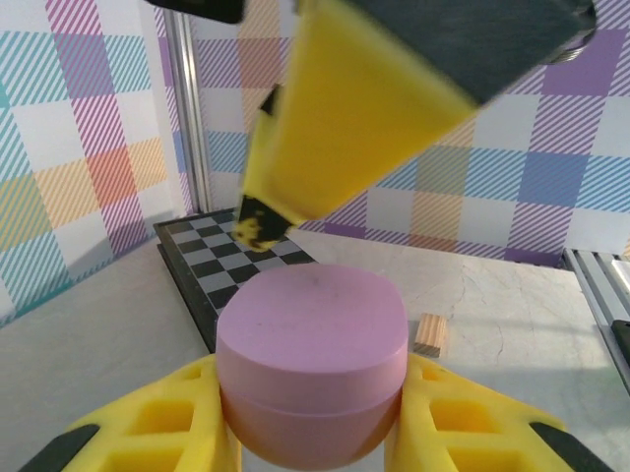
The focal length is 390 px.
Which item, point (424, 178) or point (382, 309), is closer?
point (382, 309)

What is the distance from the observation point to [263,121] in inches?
6.85

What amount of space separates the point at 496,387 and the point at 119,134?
67.9 centimetres

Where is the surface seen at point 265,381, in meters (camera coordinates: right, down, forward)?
(-0.007, 0.024, 0.063)

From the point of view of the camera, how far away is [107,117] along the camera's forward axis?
0.642m

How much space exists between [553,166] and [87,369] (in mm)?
724

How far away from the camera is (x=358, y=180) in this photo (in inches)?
2.97

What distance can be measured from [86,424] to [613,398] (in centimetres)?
47.9

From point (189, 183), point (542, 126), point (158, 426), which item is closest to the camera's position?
point (158, 426)

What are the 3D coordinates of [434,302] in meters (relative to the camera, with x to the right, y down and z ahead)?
(0.171, 0.089, 0.529)

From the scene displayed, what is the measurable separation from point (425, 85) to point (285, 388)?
0.180 feet

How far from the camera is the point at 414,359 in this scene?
3.21 inches

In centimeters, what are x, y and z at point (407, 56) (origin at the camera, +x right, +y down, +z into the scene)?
(1.6, -3.0, 6.3)

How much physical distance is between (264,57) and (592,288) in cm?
66.8

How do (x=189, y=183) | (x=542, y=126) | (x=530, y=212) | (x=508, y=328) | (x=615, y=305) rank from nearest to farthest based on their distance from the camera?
(x=508, y=328), (x=615, y=305), (x=542, y=126), (x=530, y=212), (x=189, y=183)

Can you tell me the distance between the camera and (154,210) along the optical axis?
0.775m

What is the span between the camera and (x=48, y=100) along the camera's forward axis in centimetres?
54.5

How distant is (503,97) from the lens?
613 millimetres

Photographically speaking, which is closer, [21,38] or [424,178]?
[21,38]

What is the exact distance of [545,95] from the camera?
592 millimetres

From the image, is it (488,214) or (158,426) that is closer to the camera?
(158,426)

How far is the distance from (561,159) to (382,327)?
686mm

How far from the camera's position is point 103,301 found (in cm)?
54.2
